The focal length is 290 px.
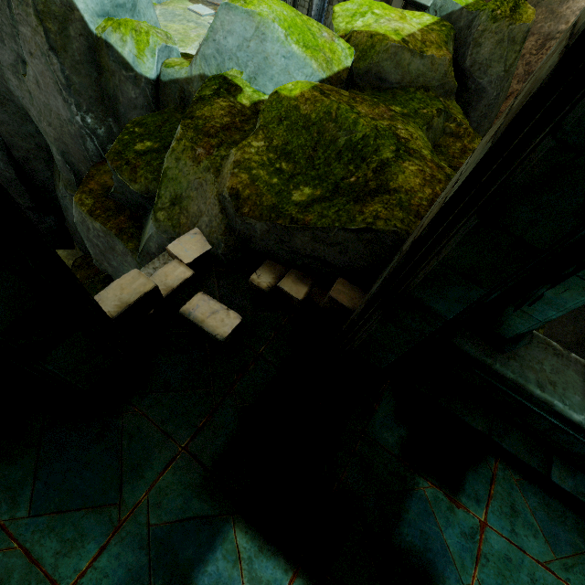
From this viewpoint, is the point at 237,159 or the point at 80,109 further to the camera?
the point at 80,109

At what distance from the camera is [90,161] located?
5.83 meters

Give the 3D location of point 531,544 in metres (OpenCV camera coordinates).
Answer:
(2.20, 2.31, 2.69)

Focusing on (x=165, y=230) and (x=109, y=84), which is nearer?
(x=165, y=230)

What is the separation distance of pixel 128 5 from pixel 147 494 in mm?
7295

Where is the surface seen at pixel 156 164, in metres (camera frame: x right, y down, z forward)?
(-2.03, -1.90, 4.37)

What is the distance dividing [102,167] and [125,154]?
1.57 meters

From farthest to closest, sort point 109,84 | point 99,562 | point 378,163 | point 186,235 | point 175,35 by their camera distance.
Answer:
point 175,35
point 109,84
point 186,235
point 378,163
point 99,562

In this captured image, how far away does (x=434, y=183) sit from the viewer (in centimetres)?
328

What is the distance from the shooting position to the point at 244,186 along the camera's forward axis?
3.37m

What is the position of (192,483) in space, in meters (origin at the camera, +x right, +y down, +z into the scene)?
(-0.85, 1.63, 2.49)

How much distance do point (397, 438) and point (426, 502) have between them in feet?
1.84

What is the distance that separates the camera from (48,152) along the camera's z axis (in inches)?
267

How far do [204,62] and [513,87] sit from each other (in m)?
7.07

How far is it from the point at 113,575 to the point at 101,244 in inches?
184

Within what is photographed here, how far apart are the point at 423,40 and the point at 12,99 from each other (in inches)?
318

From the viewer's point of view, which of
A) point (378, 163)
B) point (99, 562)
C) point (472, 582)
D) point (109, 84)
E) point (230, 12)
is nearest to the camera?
point (99, 562)

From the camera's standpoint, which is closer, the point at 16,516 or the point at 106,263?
the point at 16,516

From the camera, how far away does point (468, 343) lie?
2.57 meters

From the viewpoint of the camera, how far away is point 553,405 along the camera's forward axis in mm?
2396

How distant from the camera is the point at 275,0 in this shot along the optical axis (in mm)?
4410

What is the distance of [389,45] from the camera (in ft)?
16.6

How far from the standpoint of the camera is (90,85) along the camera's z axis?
4988 mm
